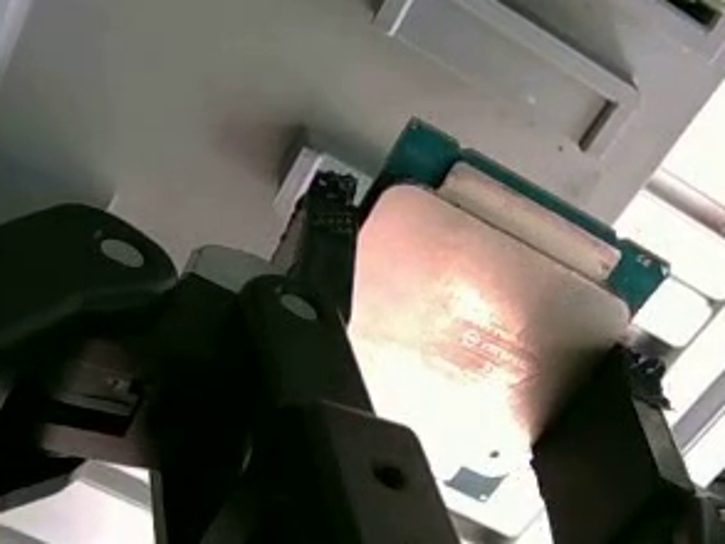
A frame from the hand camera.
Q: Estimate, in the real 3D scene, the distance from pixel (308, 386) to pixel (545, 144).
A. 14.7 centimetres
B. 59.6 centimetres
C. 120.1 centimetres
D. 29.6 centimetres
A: A
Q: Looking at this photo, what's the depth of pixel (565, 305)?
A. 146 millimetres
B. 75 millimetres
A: A
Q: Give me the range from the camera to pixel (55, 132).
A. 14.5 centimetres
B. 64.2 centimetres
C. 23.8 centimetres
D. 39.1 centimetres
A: C
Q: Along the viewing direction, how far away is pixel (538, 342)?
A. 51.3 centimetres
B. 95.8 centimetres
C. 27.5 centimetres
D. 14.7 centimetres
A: D
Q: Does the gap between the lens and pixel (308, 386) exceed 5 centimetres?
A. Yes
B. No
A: A
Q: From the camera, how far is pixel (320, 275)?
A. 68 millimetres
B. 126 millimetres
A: B
